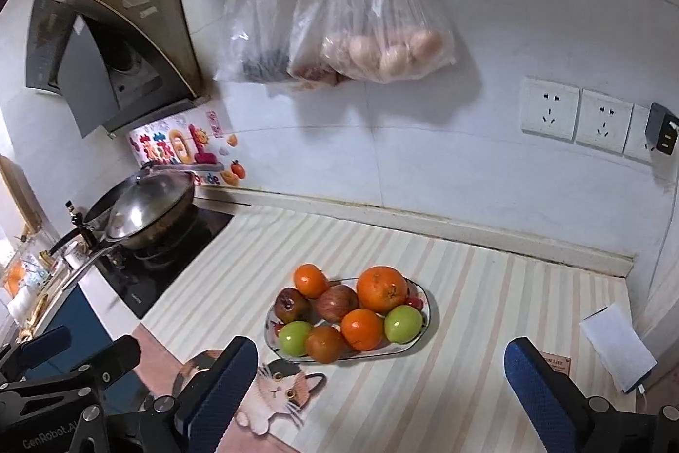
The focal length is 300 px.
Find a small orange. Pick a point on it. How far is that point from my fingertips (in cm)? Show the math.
Where the fingertips would meet: at (382, 336), depth ≈ 12.9 cm
Small orange: at (361, 326), depth ≈ 41.3 cm
Ahead = object depth − fingertip depth = 41.3 − 12.9 = 28.4 cm
Right of the fingertips ≈ -2.7 cm
Down from the fingertips ≈ 6.5 cm
Total distance = √(ahead² + right² + down²) = √(28.4² + (-2.7)² + 6.5²) = 29.3 cm
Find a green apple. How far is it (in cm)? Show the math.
Location: (405, 321)
Opposite edges: (384, 324), (422, 324)
Apparent size = 422 − 384 = 38 px
Actual size ≈ 5.4 cm
Distance = focal length × actual size ÷ apparent size = 300 × 5.4 ÷ 38 = 42.6 cm
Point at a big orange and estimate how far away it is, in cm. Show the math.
Location: (383, 288)
Opposite edges: (356, 289), (407, 289)
Apparent size = 407 − 356 = 51 px
Actual size ≈ 7.7 cm
Distance = focal length × actual size ÷ apparent size = 300 × 7.7 ÷ 51 = 45.3 cm
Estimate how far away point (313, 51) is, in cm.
34.4
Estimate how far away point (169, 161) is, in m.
0.884
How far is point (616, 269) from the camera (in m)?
0.463
